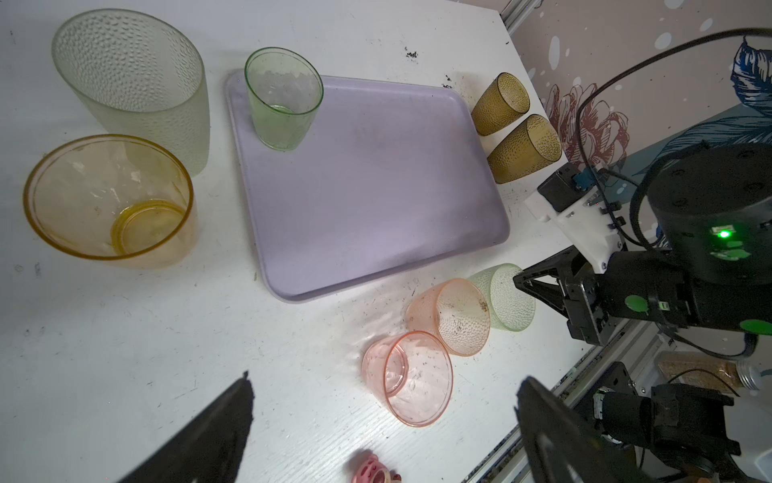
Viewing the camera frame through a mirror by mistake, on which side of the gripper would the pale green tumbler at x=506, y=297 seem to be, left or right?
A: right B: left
B
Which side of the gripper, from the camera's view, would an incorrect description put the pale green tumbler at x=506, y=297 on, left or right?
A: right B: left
B
